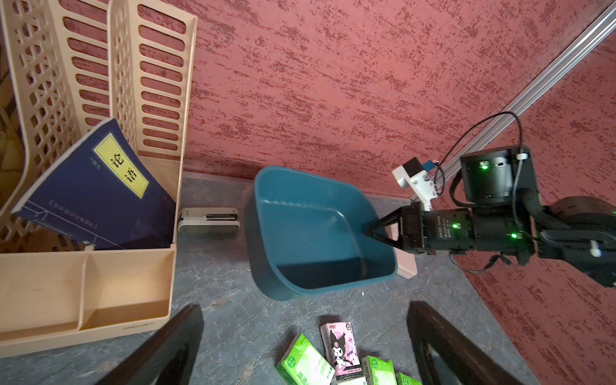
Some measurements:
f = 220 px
Moving the beige slotted file organizer @ (82,295) away from the photo's centre by pushing: which side is the pusher on, right or left?
(A) right
(B) left
(A)
Mirror this picture across its vertical midline: is the beige slotted file organizer @ (82,295) now left or right of centre?
(A) left
(B) right
(B)
